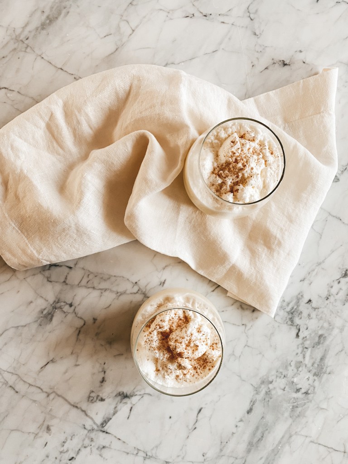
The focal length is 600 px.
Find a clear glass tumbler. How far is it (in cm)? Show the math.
Location: (163, 311)
Opposite edges: (172, 394), (179, 288)
Apparent span = √((179 - 172)² + (394 - 288)²) = 106 px
Real span ≈ 9.6 cm
Distance from the camera = focal length · real span / apparent span = 600 · 9.6 / 106 = 54.3 cm
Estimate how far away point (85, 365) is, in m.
0.600
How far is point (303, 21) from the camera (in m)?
0.623
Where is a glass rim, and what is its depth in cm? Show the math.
Location: (176, 388)
Opposite edges: (173, 306), (180, 395)
Apparent span = √((180 - 173)² + (395 - 306)²) = 89 px
Real span ≈ 8.0 cm
Distance from the camera = focal length · real span / apparent span = 600 · 8.0 / 89 = 53.9 cm
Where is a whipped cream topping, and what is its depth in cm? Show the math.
Location: (178, 348)
Opposite edges: (136, 356), (219, 340)
Apparent span = √((219 - 136)² + (356 - 340)²) = 85 px
Real span ≈ 7.6 cm
Distance from the camera = focal length · real span / apparent span = 600 · 7.6 / 85 = 53.6 cm
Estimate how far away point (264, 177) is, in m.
0.528
